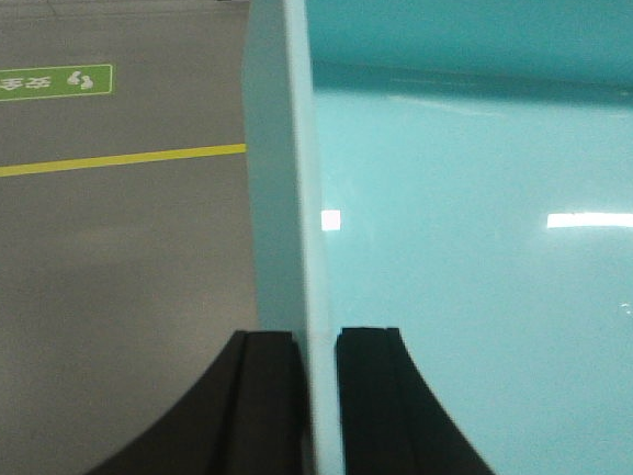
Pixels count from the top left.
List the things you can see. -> I can see a turquoise container, two dark gripper fingers, a grey floor, a yellow line and a green sign with white markings.
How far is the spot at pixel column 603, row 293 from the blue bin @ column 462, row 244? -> 6.7 cm
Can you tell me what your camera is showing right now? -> Two dark gripper fingers are positioned on either side of the edge of a light turquoise container, with a grey floor to the left.
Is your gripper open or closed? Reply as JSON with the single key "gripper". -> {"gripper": "open"}
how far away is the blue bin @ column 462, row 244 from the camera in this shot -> 20.8 cm
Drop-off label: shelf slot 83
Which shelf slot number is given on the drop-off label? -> The drop-off label gives shelf slot 83.
